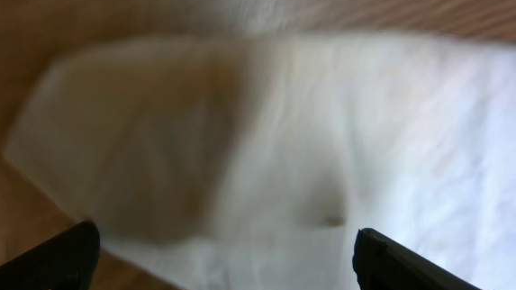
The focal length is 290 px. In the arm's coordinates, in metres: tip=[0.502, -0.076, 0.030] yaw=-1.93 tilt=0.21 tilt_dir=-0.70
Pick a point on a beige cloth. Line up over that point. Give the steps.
Beige cloth: pixel (226, 144)
Spot straight below the gripper: (221, 195)
Gap right in the picture ~ 0.002 m
Gap up in the picture ~ 0.022 m
Picture right, in the arm's axes = (cos(yaw), sin(yaw)) = (cos(-1.93), sin(-1.93)) = (-0.352, -0.936)
Picture up, in the arm's axes = (-sin(yaw), cos(yaw)) = (0.936, -0.352)
Move = gap right * picture right + gap up * picture up = 0.002 * (-0.352, -0.936) + 0.022 * (0.936, -0.352) = (0.020, -0.010) m
Target = tip + move = (0.502, -0.076) + (0.020, -0.010) = (0.522, -0.086) m
Length of the move = sqrt(0.020**2 + (-0.010)**2) = 0.022 m
Lined up already (within 0.02 m)? 0.022 >= 0.02, so no
